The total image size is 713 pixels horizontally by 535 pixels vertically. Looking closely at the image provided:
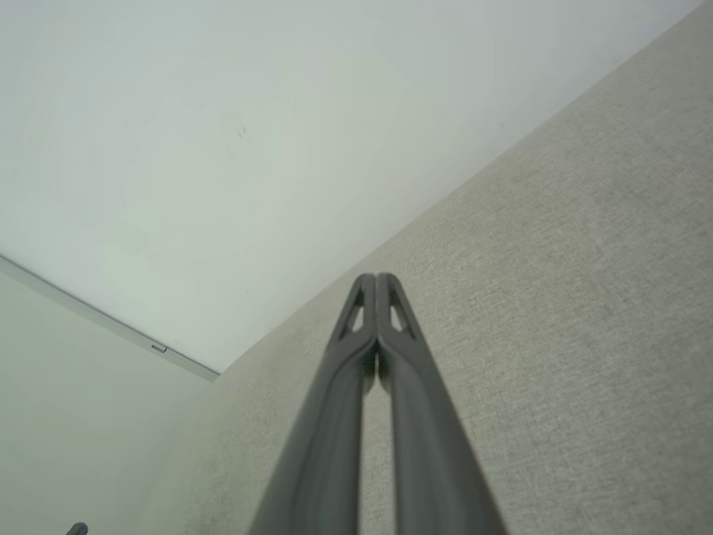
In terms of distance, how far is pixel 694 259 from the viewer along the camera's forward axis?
6.97 inches

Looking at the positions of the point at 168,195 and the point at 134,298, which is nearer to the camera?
the point at 168,195

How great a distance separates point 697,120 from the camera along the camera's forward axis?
0.229m

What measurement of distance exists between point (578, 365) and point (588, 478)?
2.18 inches

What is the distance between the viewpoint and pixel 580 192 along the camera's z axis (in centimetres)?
27.1

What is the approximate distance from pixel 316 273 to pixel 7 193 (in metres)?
0.685

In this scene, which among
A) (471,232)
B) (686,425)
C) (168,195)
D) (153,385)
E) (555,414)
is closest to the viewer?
(686,425)

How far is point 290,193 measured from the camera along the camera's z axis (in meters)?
0.681

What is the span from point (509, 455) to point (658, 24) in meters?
0.594

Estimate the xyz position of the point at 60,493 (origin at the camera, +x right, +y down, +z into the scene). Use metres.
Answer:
(-0.669, 0.512, 0.817)

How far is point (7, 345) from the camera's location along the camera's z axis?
0.842 meters

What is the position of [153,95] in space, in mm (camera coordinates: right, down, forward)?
(-341, -289, 614)

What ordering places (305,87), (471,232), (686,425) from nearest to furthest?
(686,425), (471,232), (305,87)

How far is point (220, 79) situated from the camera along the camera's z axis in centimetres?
58.4

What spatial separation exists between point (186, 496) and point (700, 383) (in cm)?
53.2

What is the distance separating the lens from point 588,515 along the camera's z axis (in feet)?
0.500

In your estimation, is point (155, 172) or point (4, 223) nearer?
point (155, 172)

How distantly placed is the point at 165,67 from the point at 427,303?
575mm

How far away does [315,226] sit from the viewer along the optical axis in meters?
0.715

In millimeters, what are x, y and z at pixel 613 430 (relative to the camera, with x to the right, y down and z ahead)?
(120, 76, 162)

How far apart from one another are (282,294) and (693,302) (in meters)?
0.747

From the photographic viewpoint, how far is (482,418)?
21.4 cm

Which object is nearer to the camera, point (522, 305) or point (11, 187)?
point (522, 305)
